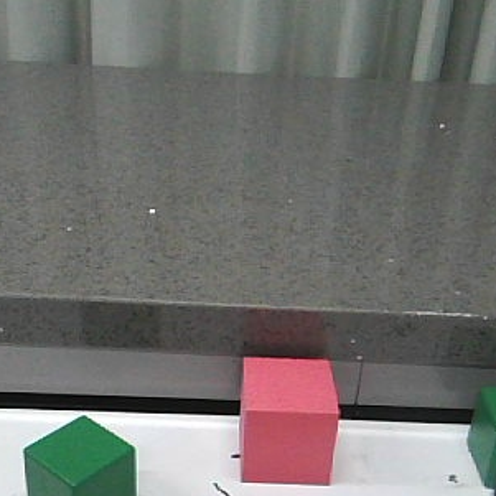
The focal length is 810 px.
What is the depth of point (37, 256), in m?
0.596
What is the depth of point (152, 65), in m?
1.121
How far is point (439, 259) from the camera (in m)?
0.621
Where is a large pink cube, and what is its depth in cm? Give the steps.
Pixel: (289, 399)
Opposite edges: (290, 360), (290, 481)
Span in pixels = 481 - 360 = 121 px
Physical span ≈ 8.0 cm
Depth = focal length · physical span / span in pixels = 810 · 8.0 / 121 = 53.6 cm
